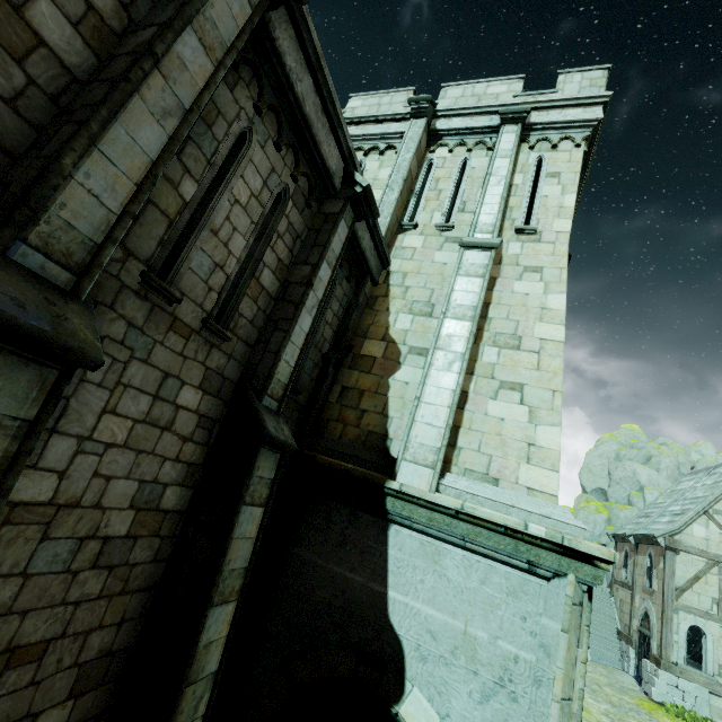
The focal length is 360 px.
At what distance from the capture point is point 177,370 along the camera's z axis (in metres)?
4.32

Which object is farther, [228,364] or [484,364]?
[484,364]

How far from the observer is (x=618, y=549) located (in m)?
25.9

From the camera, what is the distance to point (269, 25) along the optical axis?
171 inches

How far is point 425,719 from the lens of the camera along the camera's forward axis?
5.04 metres

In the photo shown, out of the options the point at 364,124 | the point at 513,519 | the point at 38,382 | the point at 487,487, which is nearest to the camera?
the point at 38,382

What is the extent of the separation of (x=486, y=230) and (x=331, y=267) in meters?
4.33

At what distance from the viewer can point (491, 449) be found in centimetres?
646

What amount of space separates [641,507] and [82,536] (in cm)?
4161

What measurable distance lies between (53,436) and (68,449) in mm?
190

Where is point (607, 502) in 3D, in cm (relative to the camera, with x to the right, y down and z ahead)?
(2383, 1369, 3491)

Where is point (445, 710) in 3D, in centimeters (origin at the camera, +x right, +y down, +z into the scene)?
(117, 488, 504)

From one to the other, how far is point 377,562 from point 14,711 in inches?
173

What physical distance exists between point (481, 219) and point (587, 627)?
7.99 m

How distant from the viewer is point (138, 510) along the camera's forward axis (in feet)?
13.2

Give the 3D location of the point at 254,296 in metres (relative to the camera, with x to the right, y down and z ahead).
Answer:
(-1.58, -0.96, 5.34)

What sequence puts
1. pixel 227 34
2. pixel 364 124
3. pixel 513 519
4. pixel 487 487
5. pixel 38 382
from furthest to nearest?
pixel 364 124
pixel 487 487
pixel 513 519
pixel 227 34
pixel 38 382

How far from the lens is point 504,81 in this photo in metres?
10.5

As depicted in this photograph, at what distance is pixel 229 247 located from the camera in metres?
4.75

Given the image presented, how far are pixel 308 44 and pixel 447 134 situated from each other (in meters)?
6.73

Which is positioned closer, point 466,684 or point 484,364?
point 466,684

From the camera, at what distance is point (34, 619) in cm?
320
